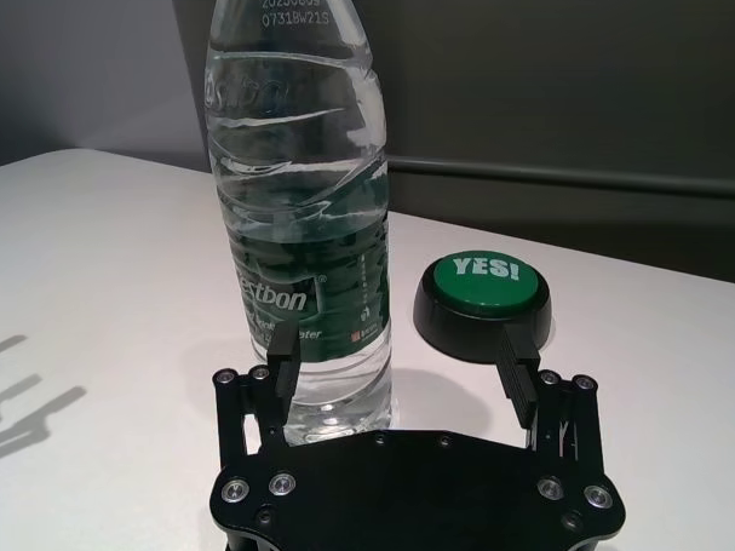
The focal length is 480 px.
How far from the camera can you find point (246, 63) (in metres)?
0.138

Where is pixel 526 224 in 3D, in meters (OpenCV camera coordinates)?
(0.303, -0.097, 0.912)

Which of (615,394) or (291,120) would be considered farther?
(615,394)

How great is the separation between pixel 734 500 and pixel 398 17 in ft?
2.600

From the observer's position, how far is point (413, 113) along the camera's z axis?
86.0cm

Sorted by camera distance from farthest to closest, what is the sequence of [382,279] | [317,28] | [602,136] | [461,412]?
[602,136]
[461,412]
[382,279]
[317,28]

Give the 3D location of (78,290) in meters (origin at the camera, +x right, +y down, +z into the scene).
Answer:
(-0.226, 0.011, 0.370)

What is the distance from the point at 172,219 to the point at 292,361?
0.361m

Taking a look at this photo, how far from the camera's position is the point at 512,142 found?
826 mm

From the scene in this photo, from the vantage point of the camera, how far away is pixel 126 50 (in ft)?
1.854

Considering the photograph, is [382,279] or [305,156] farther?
[382,279]

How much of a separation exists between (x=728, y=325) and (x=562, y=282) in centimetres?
10.2

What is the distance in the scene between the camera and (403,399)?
0.854ft

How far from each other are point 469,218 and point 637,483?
0.770 meters

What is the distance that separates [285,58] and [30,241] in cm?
42.4

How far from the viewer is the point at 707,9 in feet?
2.103

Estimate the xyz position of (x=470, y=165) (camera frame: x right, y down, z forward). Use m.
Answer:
(0.146, -0.156, 0.677)

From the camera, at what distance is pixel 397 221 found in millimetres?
444

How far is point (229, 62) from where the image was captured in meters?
0.140

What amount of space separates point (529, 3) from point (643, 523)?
2.414 feet

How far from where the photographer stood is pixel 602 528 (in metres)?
0.094

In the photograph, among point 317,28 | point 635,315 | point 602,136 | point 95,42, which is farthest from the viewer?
point 602,136

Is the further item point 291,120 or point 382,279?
point 382,279
